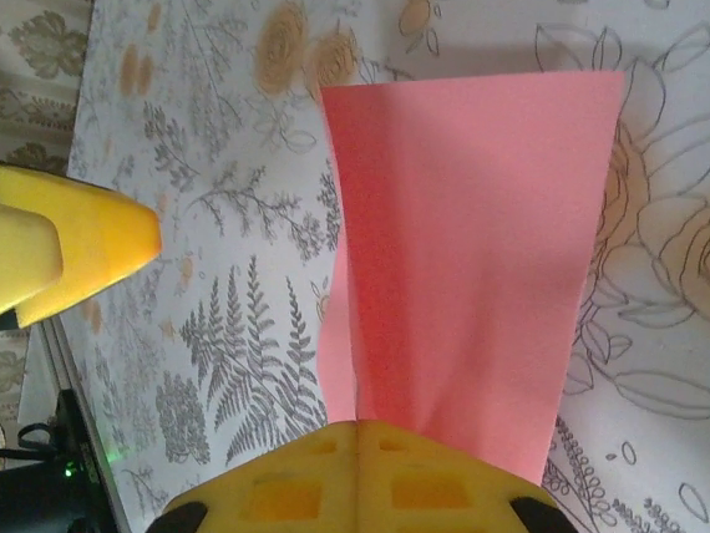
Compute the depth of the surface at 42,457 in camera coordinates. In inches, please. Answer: 16 inches.
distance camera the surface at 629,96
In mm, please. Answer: 107 millimeters.
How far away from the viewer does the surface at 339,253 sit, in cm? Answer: 18 centimeters.
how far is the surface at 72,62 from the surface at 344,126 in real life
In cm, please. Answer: 52 centimeters.
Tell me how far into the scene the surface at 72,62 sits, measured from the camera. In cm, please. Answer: 52 centimeters.
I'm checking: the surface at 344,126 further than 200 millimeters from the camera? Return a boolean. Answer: False
